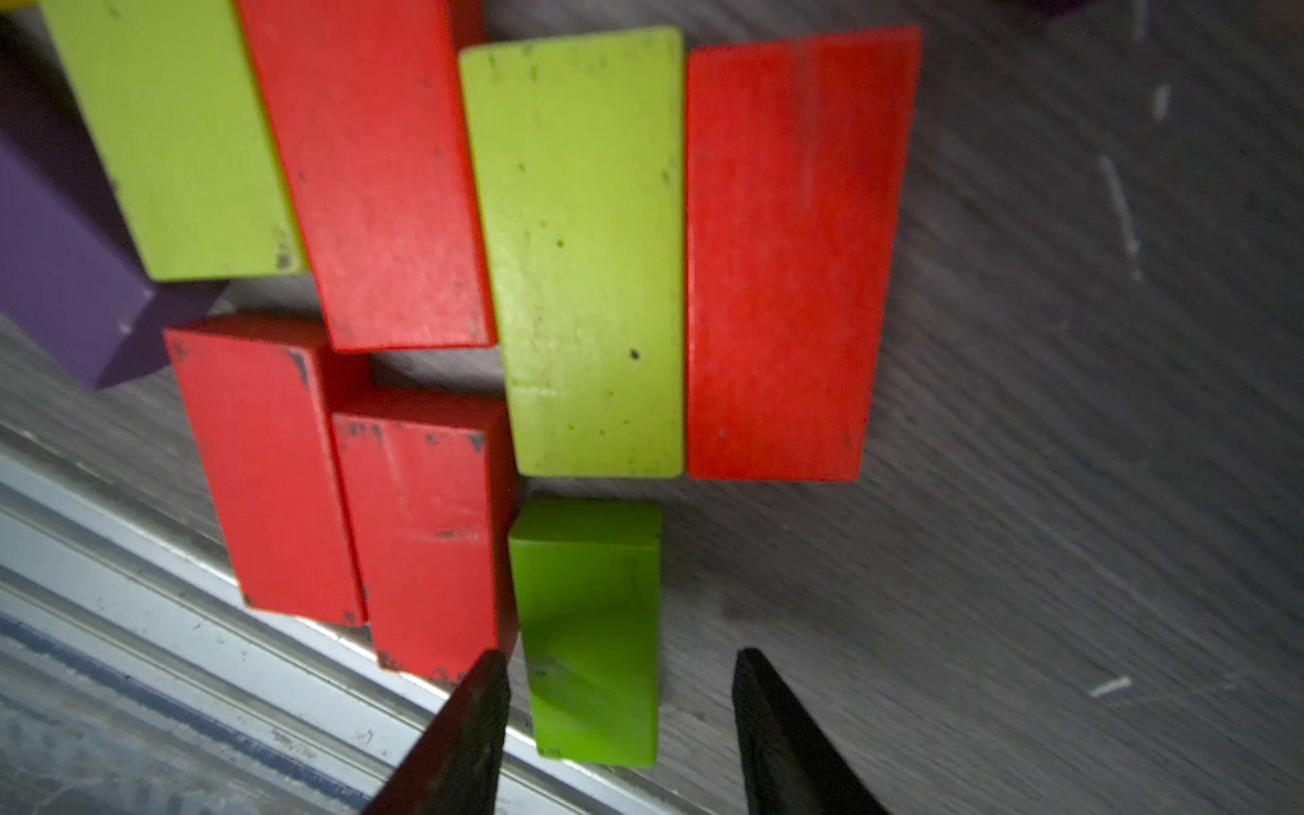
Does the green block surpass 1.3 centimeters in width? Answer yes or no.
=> Yes.
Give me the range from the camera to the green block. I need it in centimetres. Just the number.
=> 9.0
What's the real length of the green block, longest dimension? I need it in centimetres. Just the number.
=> 6.1
